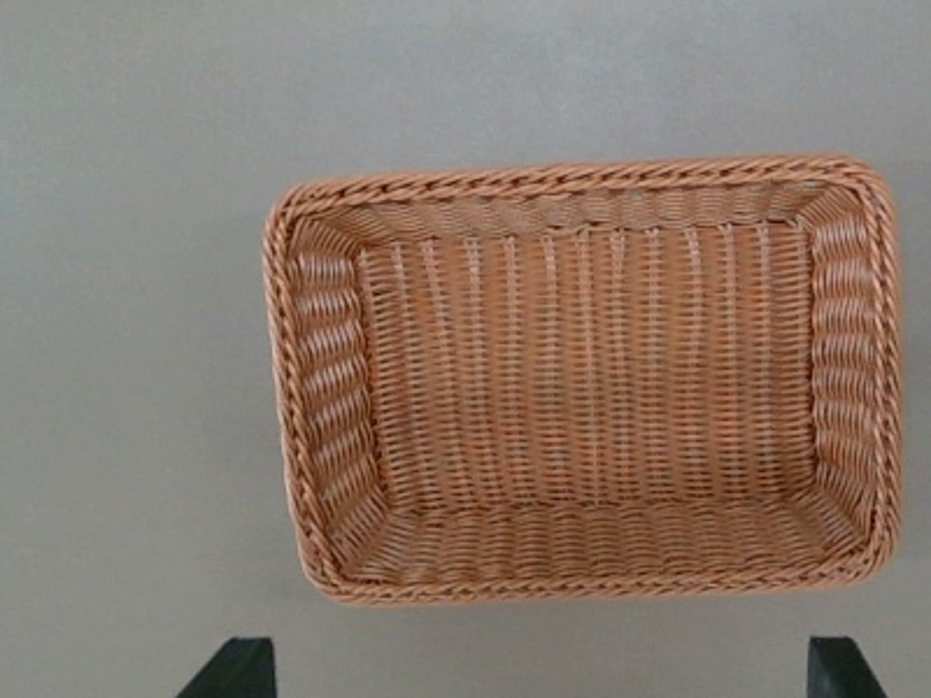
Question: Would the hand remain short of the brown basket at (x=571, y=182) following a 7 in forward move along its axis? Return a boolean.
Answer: True

